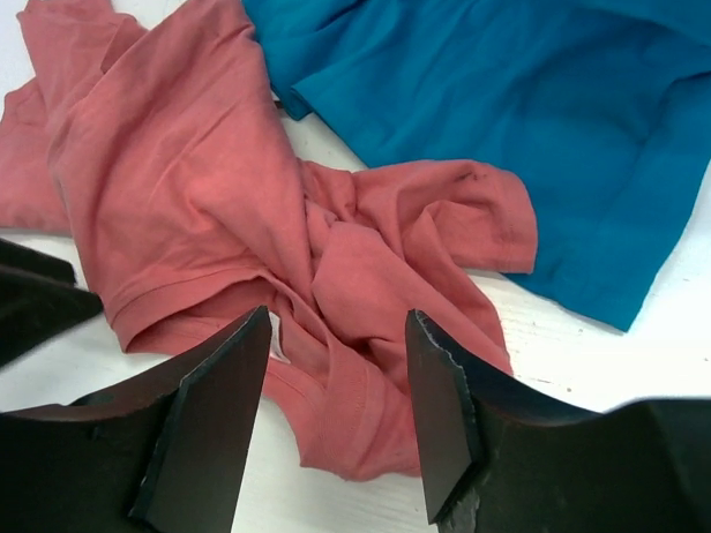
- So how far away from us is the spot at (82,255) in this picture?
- 29.6 cm.
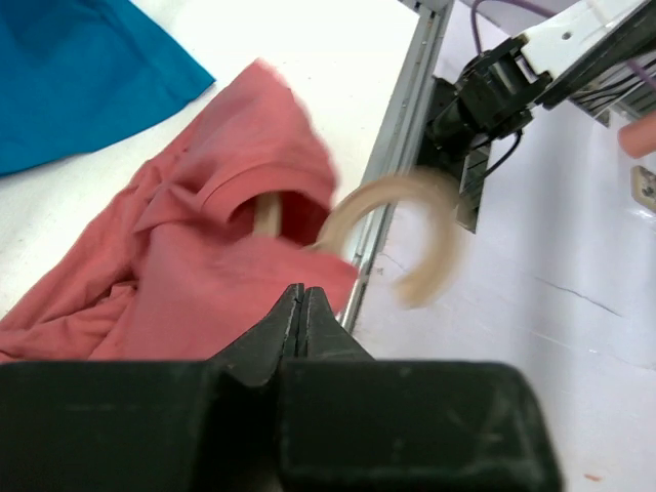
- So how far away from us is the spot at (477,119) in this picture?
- 44.0 cm.
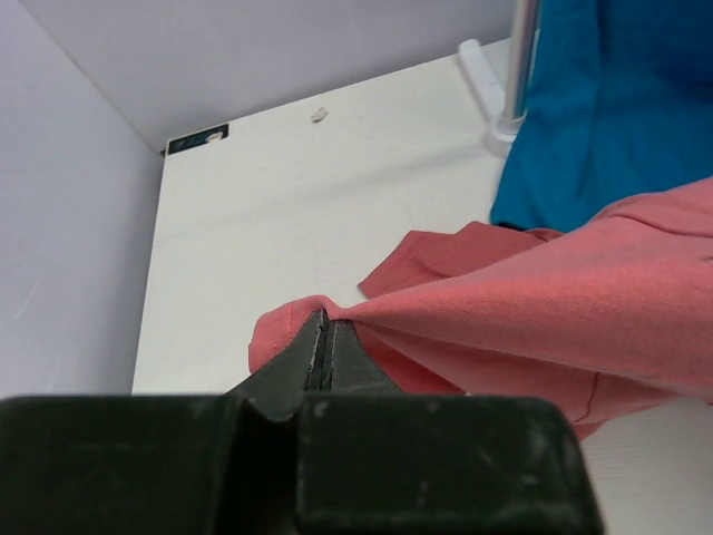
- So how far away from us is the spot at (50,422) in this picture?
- 3.4 cm.
